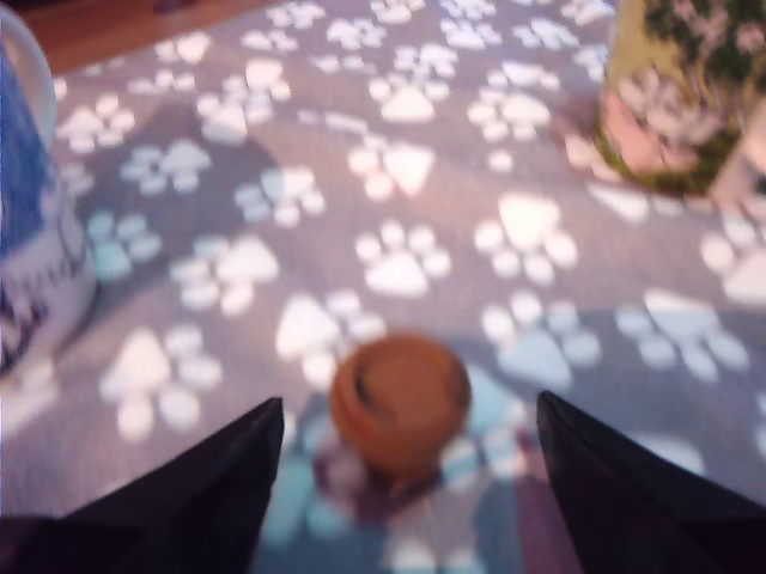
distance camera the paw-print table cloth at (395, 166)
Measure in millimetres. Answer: 195
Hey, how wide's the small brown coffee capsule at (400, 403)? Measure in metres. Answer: 0.027
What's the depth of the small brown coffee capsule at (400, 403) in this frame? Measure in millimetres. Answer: 110
